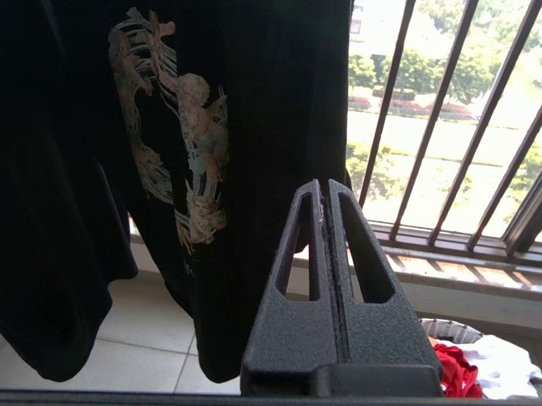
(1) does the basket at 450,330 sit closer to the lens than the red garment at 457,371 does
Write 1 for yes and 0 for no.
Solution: 0
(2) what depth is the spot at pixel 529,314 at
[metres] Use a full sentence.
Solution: Seen from the camera, the spot at pixel 529,314 lies at a depth of 1.17 metres.
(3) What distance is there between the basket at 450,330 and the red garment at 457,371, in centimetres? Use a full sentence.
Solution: As the crow flies, the basket at 450,330 to the red garment at 457,371 is 19 centimetres.
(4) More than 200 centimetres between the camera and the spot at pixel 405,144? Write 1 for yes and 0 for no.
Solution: 0
